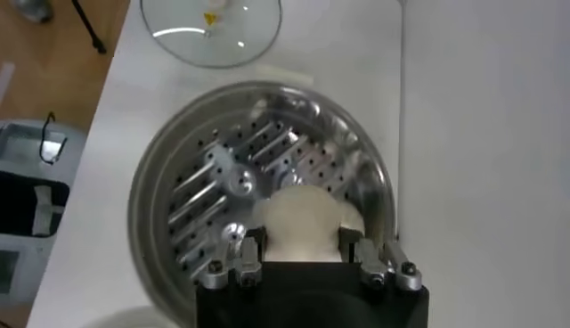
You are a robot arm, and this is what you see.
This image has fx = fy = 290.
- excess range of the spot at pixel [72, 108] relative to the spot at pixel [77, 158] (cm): 27
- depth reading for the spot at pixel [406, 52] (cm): 68
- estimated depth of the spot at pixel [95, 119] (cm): 52
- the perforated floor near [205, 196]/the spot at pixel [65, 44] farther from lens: spot at pixel [65, 44]
